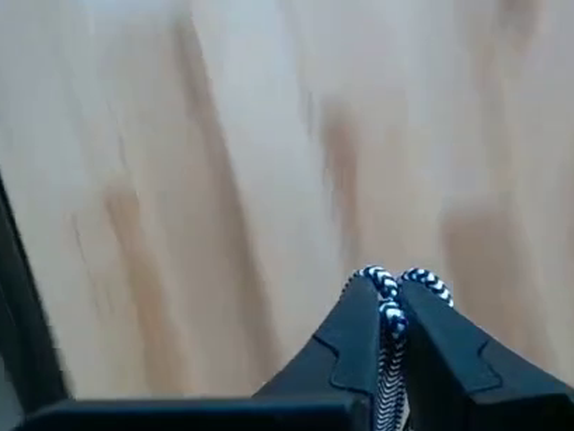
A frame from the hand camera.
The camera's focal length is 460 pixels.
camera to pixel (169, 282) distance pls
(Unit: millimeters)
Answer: About 218 mm
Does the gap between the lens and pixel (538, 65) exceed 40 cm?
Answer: No
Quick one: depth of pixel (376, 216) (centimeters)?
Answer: About 21.8 cm
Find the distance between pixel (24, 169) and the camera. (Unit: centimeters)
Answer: About 21.2 cm
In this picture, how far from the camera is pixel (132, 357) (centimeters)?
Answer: About 22.0 cm
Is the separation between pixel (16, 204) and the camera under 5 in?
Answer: No
